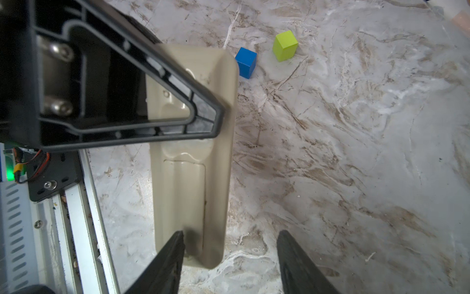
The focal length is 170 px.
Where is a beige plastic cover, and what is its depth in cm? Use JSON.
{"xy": [190, 164], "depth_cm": 9.1}
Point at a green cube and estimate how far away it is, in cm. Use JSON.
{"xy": [284, 47], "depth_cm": 28.0}
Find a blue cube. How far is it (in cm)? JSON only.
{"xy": [245, 57], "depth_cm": 27.6}
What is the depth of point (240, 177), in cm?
24.9
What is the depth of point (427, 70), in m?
0.295
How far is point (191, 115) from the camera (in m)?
0.076
